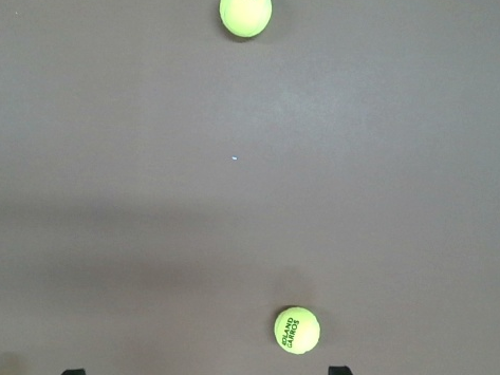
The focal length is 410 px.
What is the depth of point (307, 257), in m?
0.634
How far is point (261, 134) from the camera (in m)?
0.600
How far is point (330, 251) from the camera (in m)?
0.633
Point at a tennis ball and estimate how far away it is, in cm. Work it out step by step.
Position in the image: (245, 8)
Edges: (220, 8), (271, 8)
Apparent span = 271 − 220 = 51 px
Real span ≈ 6.6 cm
Depth = focal length × real span ÷ apparent span = 410 × 6.6 ÷ 51 = 53.1 cm
